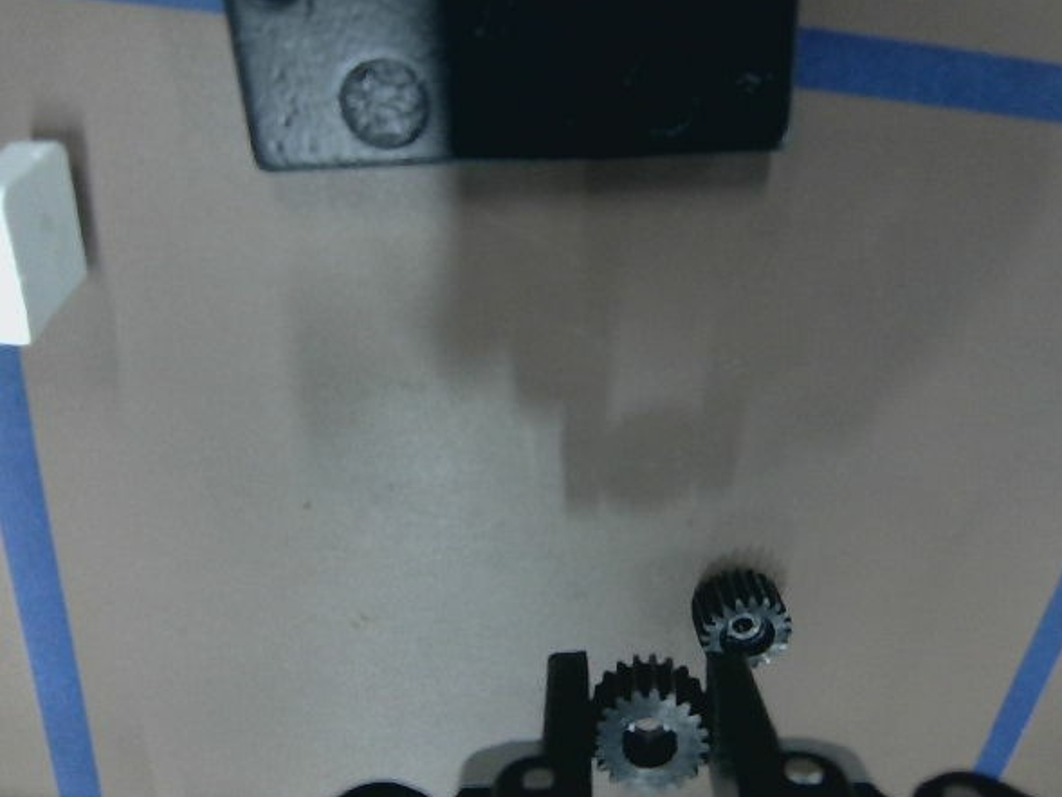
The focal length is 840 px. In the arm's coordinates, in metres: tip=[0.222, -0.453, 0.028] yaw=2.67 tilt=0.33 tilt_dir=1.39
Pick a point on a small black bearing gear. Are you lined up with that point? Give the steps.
Small black bearing gear: at (648, 743)
Where the gripper would land: (646, 703)
Gap right in the picture ≈ -0.001 m
Gap up in the picture ≈ 0.000 m
Picture right, in the arm's axes = (cos(yaw), sin(yaw)) = (cos(2.67), sin(2.67)) = (-0.891, 0.454)
Picture up, in the arm's axes = (-sin(yaw), cos(yaw)) = (-0.454, -0.891)
Move = gap right × picture right + gap up × picture up = -0.001 × (-0.891, 0.454) + 0.000 × (-0.454, -0.891) = (0.001, 0.000) m
New position = tip + move = (0.222, -0.453) + (0.001, 0.000) = (0.223, -0.453) m
Distance to move = √(0.001² + 0.000²) = 0.001 m
Lined up (within 0.02 m)? 0.001 < 0.02, so yes
